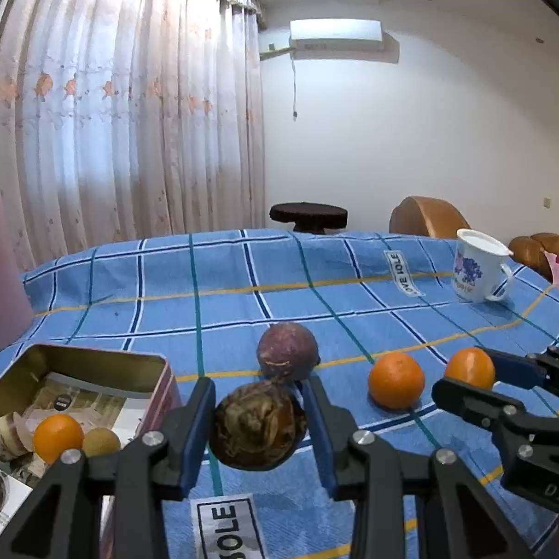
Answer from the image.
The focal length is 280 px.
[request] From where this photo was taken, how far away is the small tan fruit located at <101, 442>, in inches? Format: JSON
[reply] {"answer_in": 5.8}
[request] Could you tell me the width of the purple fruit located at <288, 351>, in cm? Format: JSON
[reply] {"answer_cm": 4.9}
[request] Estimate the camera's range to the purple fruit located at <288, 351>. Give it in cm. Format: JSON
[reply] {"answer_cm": 20.8}
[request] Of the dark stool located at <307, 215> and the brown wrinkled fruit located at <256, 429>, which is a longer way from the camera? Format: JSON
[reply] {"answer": "dark stool"}
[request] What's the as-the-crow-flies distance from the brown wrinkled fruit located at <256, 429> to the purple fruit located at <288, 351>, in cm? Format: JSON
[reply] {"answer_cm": 11.0}
